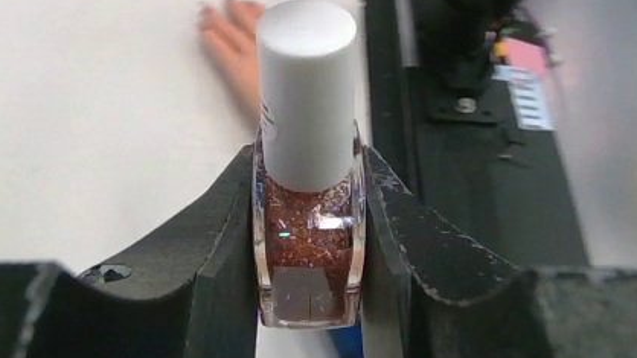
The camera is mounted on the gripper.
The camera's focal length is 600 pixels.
[request] Edge to edge, how wide is the white cap seen at <305, 37>?
[reply] 1.5 cm
[request] how big is the white cap seen at <305, 37> lengthwise
[reply] 3.4 cm
[request] At what distance from the camera does the white cap seen at <305, 37> appear?
[reply] 9.2 cm
[request] The bottle seen at <308, 162> — depth?
[reply] 10.3 cm
